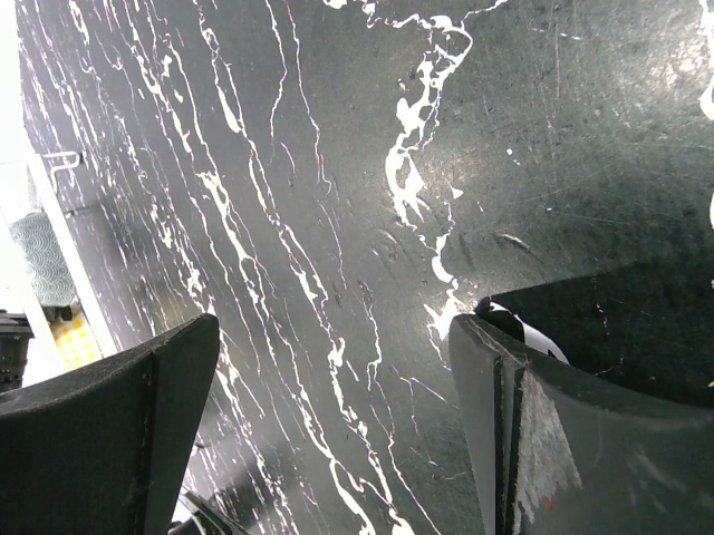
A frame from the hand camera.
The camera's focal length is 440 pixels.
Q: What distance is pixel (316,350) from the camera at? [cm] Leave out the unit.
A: 24
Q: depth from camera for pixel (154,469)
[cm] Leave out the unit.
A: 10
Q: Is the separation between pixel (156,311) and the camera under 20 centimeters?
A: No
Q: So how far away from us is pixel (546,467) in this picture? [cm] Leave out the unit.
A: 8
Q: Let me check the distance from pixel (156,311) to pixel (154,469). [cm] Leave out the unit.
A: 43
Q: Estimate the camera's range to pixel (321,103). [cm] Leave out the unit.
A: 17
